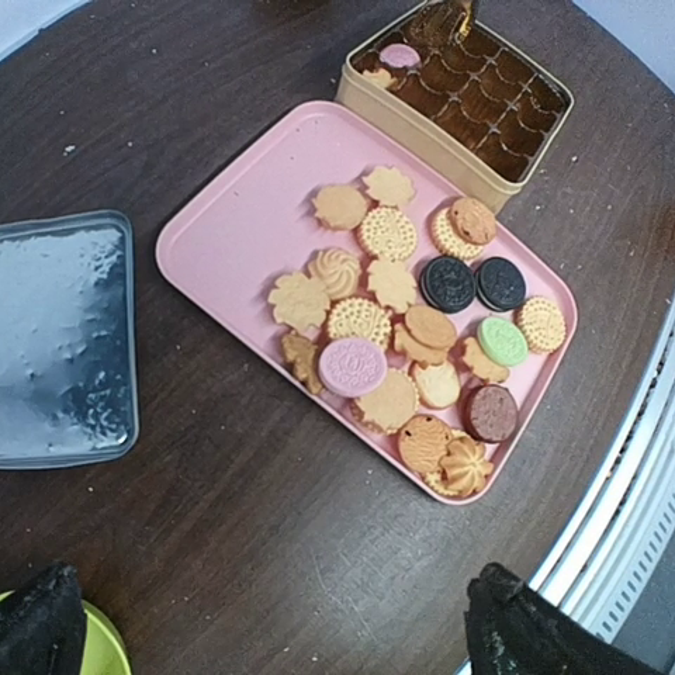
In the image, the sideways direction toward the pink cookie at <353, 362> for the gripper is right.
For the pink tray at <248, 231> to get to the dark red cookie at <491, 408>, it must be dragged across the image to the right.
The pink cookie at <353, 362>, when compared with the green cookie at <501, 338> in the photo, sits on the left.
